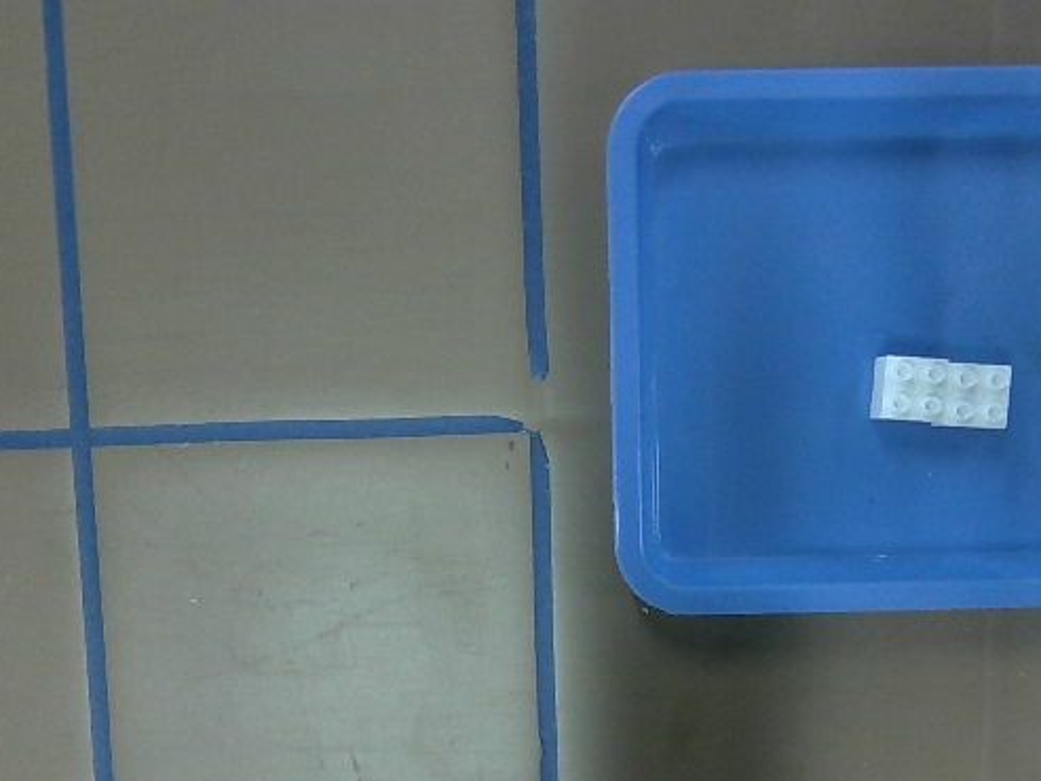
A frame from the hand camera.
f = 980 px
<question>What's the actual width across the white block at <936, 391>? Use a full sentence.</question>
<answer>The width across the white block at <936, 391> works out to 1.3 inches.</answer>
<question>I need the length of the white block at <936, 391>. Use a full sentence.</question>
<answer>The estimate for the length of the white block at <936, 391> is 2.7 inches.</answer>
